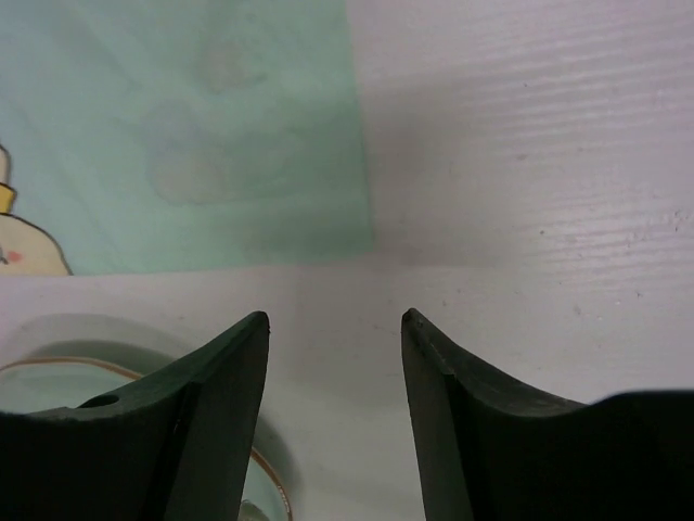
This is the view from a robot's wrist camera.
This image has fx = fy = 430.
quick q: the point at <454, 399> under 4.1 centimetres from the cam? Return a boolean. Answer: false
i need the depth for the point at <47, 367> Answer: 23.6 centimetres
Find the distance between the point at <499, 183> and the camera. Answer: 14.8 centimetres
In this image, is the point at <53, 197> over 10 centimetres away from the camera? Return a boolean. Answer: true
